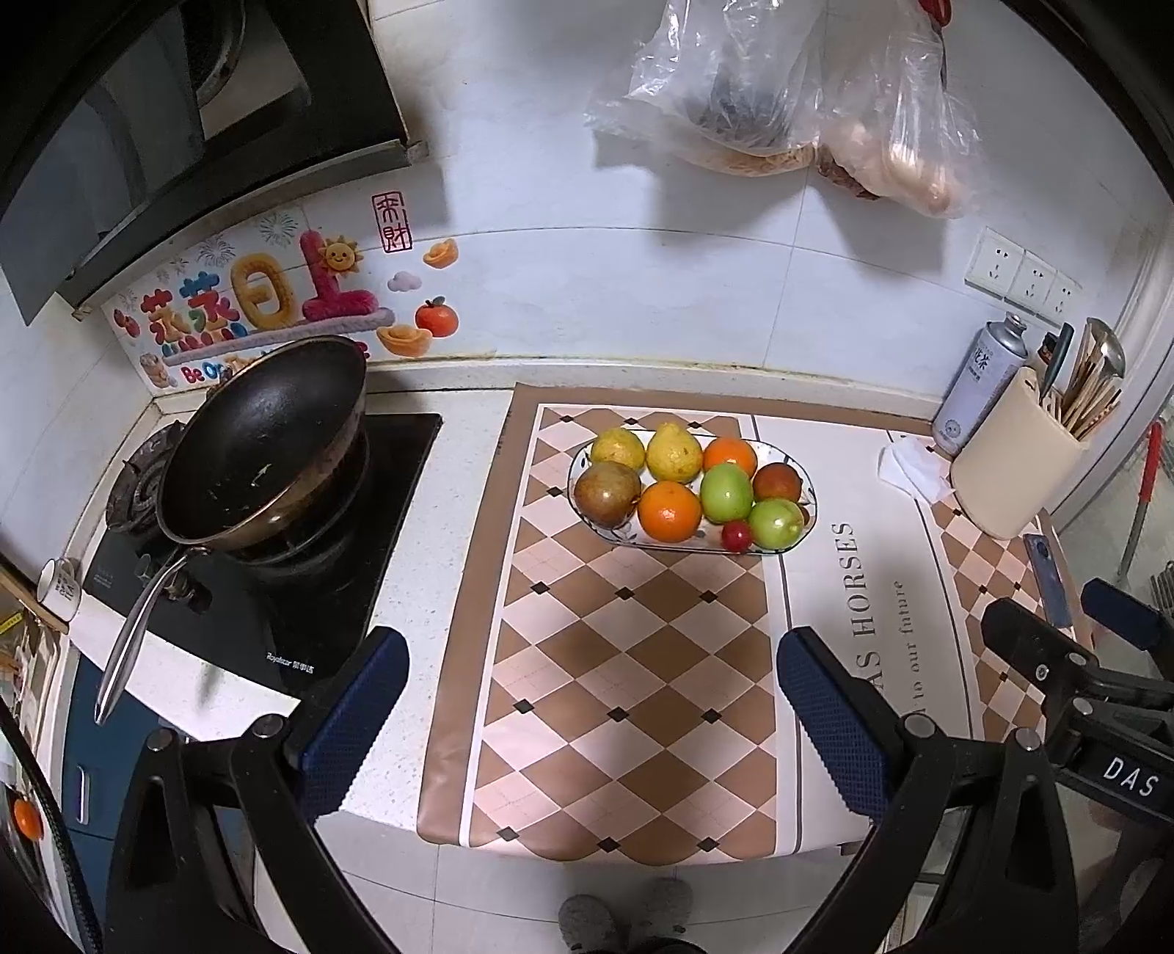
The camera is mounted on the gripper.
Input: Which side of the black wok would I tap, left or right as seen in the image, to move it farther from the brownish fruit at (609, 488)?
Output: Right.
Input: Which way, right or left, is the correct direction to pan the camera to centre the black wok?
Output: Left.
